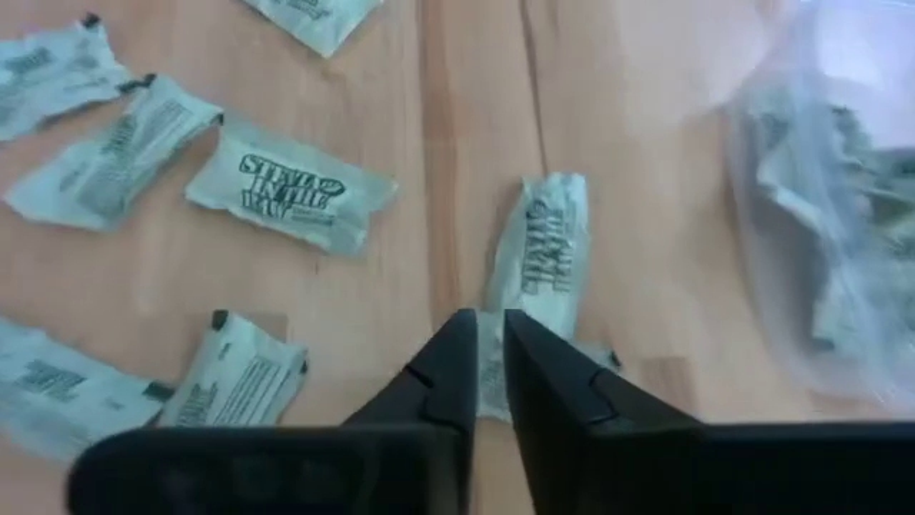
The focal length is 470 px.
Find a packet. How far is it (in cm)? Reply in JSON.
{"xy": [268, 179], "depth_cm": 14.6}
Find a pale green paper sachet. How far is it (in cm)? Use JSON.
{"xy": [322, 22], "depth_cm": 16.9}
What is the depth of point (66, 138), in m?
0.145
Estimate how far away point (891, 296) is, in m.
0.151
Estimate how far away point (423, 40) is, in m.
0.180
